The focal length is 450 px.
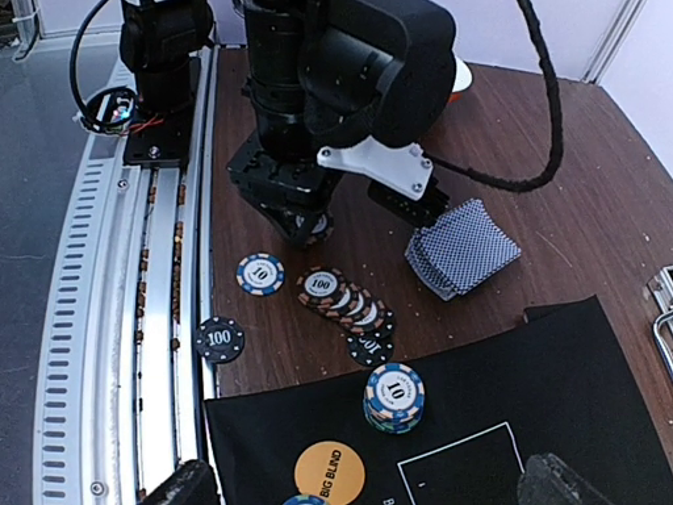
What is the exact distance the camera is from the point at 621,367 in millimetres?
354

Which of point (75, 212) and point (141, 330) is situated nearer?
point (141, 330)

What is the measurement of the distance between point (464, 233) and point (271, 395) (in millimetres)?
221

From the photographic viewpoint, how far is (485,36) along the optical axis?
2.213ft

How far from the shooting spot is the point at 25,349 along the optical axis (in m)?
0.294

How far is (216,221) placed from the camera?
0.396m

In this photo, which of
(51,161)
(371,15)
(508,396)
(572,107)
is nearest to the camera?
(371,15)

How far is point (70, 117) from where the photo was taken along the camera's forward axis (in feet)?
1.457

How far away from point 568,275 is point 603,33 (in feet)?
1.918

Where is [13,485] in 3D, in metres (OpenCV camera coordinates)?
(-0.235, 0.167, 0.234)

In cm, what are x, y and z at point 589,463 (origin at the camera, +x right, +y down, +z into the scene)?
(21.0, 18.0, 30.5)

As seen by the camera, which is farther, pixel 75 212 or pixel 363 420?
pixel 75 212

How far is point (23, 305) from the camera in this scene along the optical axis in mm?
313

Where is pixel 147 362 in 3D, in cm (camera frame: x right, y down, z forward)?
(-14.4, 8.3, 31.3)

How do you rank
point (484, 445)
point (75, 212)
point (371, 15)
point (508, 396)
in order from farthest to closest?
point (75, 212) → point (508, 396) → point (484, 445) → point (371, 15)

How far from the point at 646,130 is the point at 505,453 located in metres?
0.661

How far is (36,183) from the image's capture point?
0.385 meters

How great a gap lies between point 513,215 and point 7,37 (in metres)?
0.776

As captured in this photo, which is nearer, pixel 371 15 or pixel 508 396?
pixel 371 15

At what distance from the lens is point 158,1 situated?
1.097ft

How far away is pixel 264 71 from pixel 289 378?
215 millimetres

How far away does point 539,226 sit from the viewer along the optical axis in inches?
18.05

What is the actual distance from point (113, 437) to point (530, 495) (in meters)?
0.286
